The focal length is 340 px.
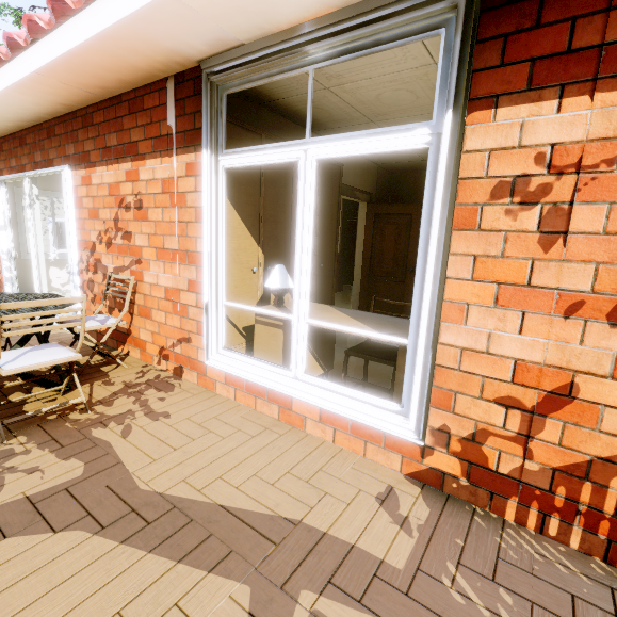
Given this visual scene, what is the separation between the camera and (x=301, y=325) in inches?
98.0

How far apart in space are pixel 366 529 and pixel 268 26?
295 centimetres

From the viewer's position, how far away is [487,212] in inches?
65.4

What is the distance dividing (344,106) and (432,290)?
2.65 m

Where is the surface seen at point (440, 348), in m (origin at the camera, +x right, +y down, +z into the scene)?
(0.74, 0.23, 1.89)

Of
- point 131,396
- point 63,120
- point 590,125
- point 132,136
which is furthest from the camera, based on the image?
point 63,120

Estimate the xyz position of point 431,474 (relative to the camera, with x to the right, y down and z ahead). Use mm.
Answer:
(732, 990, 2017)

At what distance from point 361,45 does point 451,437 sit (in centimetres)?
231

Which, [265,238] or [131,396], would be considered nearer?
[131,396]

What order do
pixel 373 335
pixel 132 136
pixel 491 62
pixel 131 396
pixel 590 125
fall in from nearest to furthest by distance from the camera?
1. pixel 590 125
2. pixel 491 62
3. pixel 373 335
4. pixel 131 396
5. pixel 132 136

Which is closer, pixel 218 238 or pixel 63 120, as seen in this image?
pixel 218 238

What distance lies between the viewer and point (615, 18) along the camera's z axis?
1311 mm

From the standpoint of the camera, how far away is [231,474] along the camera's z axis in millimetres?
2064

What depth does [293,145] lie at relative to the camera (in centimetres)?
232

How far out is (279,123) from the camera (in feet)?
13.1

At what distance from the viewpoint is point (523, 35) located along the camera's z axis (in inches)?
58.5

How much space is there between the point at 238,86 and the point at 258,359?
2.09 m

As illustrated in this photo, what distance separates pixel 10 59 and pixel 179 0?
9.59 feet

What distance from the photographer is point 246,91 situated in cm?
335

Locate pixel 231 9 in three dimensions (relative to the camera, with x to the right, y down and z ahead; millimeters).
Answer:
(-446, -1749, 1992)

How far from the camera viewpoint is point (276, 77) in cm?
234

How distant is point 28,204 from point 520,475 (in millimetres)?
6630
